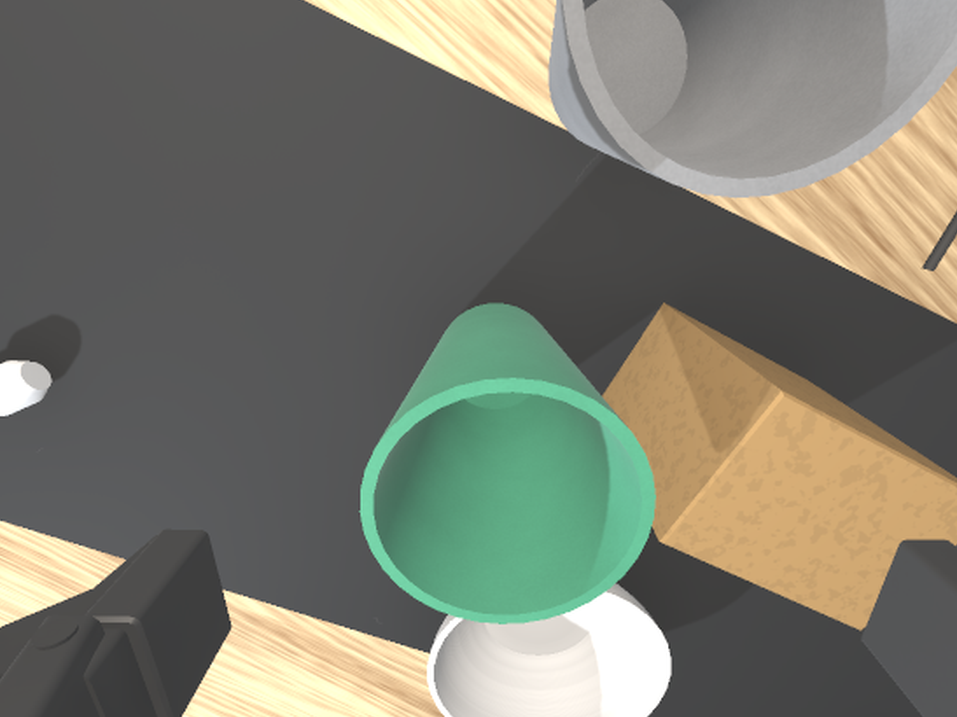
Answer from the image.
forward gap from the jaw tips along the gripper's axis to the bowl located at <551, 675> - 13 centimetres.
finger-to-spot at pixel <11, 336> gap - 24 centimetres.
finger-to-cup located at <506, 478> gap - 9 centimetres.
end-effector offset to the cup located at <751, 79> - 6 centimetres right, 8 centimetres up and 9 centimetres forward.
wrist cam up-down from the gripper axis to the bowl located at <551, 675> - 17 centimetres down.
